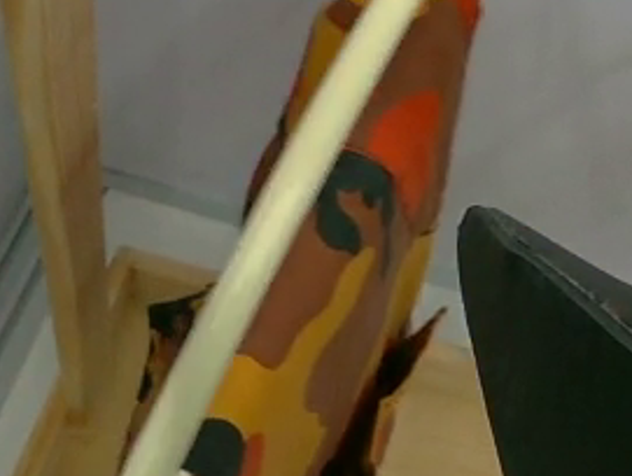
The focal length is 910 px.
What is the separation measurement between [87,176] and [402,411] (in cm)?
38.3

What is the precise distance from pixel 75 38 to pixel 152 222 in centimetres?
46.5

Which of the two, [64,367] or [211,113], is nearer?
[64,367]

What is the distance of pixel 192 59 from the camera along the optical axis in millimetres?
696

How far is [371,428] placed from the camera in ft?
1.361

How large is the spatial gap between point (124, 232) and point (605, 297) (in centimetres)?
71.6

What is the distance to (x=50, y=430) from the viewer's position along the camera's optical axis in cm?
65.3

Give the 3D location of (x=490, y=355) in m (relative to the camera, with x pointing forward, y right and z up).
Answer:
(0.144, 0.026, -0.017)

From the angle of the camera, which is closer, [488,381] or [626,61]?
[488,381]

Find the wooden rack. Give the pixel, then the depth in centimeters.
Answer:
(45, 22), 32.4 centimeters

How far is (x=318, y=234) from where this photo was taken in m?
0.333

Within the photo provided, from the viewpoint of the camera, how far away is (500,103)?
2.196ft

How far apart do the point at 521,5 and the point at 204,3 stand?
0.728 feet

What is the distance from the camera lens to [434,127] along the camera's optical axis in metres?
0.388

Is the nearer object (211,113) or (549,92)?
(549,92)

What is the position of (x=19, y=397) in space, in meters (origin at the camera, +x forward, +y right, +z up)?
(0.698, -0.228, -0.122)

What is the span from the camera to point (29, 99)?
0.363 meters

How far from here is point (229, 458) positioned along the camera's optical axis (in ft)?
1.003
